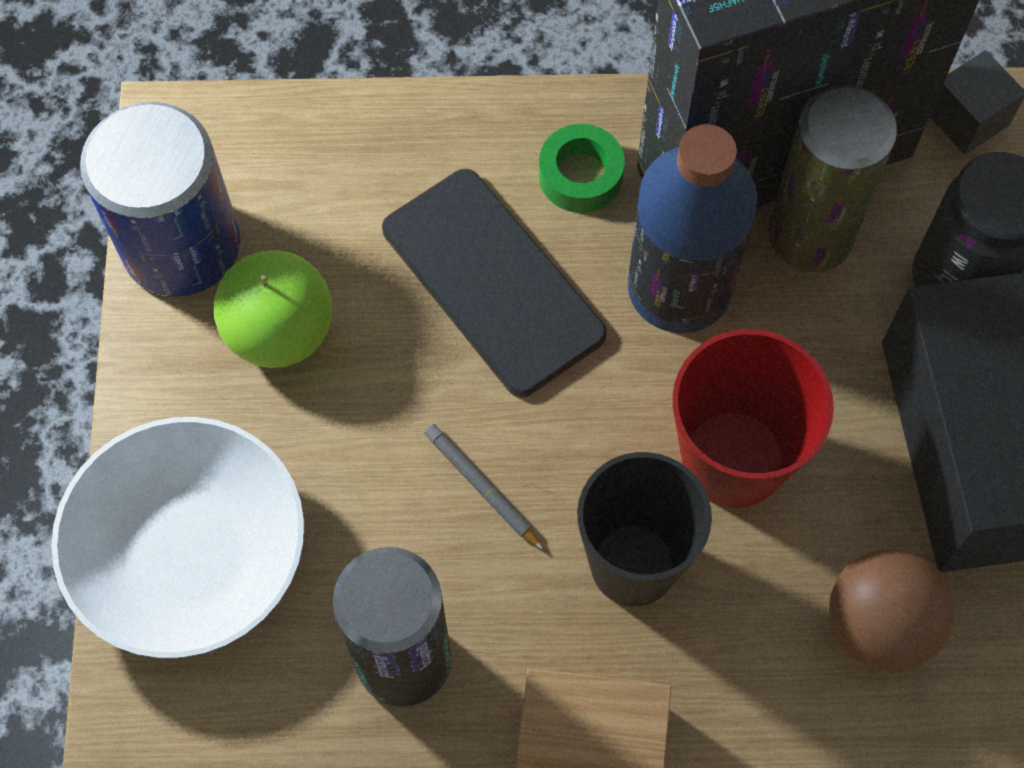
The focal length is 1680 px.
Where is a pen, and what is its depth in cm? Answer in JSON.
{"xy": [481, 484], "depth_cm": 96.7}
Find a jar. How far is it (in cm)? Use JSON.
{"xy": [976, 224], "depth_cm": 92.1}
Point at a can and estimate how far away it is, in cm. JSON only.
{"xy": [162, 198], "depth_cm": 92.5}
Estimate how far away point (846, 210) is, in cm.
95.2
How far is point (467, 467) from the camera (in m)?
0.971
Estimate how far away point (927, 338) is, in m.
0.926
